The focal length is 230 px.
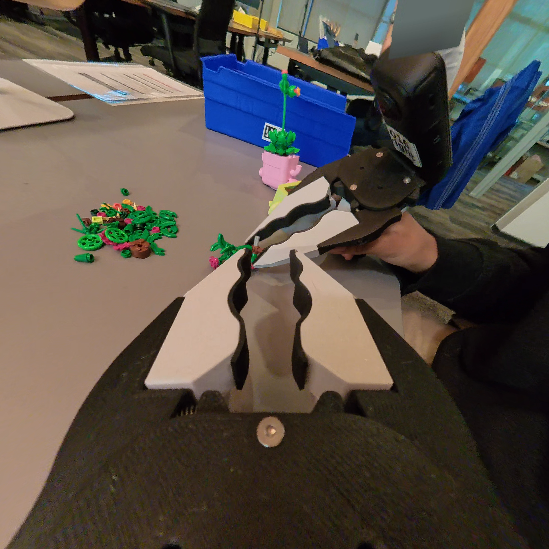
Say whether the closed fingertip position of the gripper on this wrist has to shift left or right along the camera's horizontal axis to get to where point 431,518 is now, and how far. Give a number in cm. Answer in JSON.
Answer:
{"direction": "right", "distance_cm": 2.7}

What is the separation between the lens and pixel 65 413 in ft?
0.42

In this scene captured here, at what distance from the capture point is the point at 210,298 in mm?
94

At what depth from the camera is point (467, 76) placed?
4.24 metres

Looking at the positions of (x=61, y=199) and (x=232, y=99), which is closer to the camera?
(x=61, y=199)

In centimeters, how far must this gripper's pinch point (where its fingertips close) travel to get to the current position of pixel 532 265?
29.2

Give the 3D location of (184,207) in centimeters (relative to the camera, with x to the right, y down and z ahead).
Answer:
(-10.8, -8.1, 27.8)

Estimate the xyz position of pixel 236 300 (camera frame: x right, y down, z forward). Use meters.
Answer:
(-0.016, 0.011, 0.100)

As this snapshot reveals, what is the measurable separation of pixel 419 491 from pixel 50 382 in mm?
186

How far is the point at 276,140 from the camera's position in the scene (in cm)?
31.9

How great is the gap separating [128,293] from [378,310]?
0.787 ft

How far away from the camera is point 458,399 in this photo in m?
0.20

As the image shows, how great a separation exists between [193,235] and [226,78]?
1.054 ft

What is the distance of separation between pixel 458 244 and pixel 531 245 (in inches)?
130.21

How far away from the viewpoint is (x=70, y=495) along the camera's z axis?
0.04 m

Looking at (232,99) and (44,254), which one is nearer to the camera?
(44,254)

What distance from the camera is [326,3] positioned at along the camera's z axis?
4.90 m

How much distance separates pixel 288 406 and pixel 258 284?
11.0 centimetres

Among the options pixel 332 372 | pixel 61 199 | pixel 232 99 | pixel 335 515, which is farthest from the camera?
pixel 232 99

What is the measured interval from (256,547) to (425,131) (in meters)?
0.21

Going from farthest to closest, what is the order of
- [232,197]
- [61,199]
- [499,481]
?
[232,197], [61,199], [499,481]

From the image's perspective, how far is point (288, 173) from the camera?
0.34 m

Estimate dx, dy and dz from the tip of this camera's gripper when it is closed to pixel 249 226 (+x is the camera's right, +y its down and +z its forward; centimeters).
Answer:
(-3.1, -4.5, 13.5)

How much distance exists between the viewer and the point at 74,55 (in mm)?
2554

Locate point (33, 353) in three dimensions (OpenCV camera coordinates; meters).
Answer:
(-0.149, 0.049, 0.142)

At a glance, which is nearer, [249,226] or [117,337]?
[117,337]

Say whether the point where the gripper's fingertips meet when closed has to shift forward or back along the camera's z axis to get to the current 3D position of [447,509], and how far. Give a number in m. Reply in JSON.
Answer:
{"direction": "back", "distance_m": 0.112}
